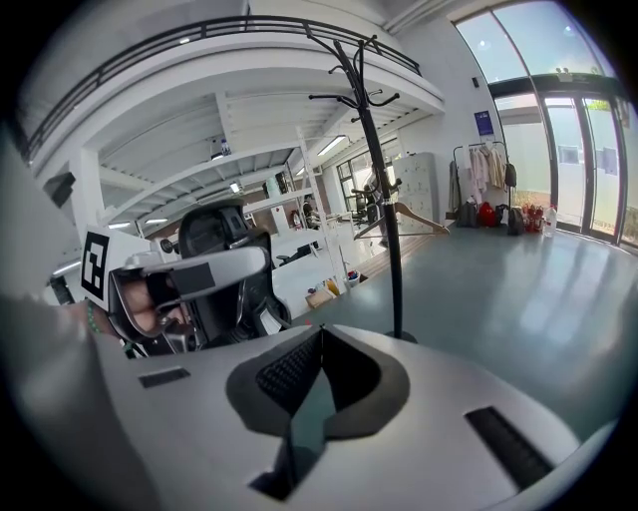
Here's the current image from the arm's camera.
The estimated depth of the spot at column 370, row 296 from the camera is one hundred forty-nine centimetres.
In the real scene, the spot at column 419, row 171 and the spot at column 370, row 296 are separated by three hundred nine centimetres, point to point.
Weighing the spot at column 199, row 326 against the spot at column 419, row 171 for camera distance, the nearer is the spot at column 199, row 326.
